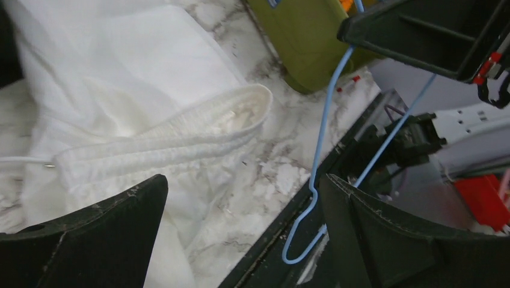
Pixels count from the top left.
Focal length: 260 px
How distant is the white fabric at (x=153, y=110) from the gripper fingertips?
Measured from the fingertips, the white fabric is 197 mm away.

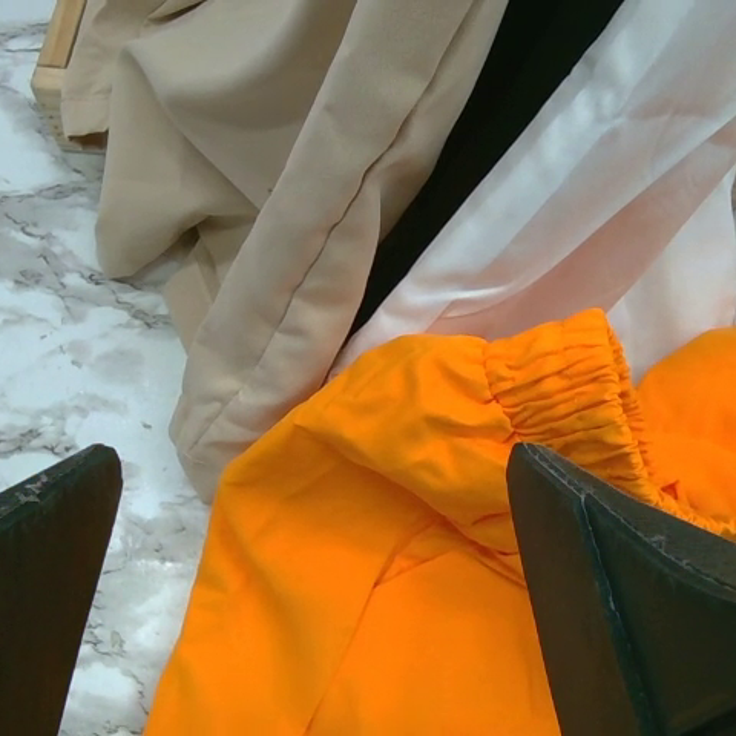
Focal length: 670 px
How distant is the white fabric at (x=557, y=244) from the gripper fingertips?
Measured from the fingertips, the white fabric at (x=557, y=244) is 117 mm away.

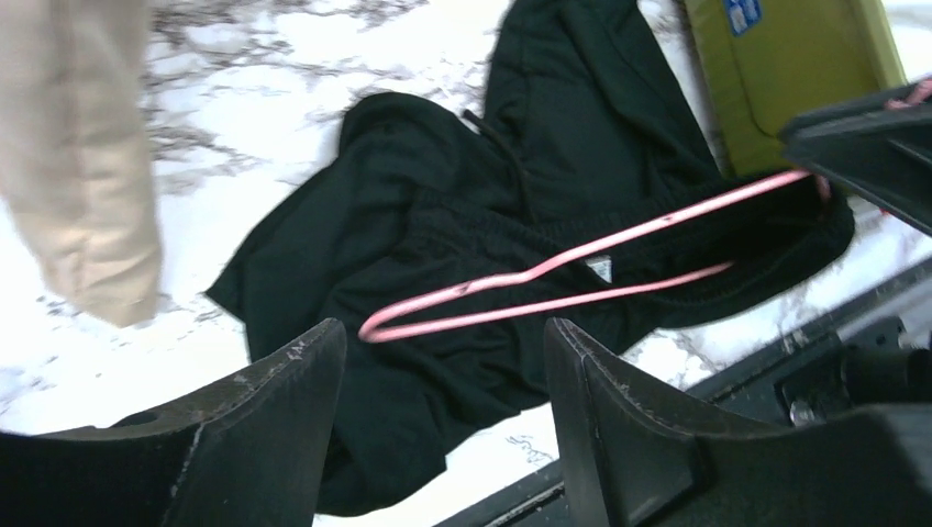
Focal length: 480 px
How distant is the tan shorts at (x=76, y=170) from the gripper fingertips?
Measured from the fingertips, the tan shorts are 160 mm away.

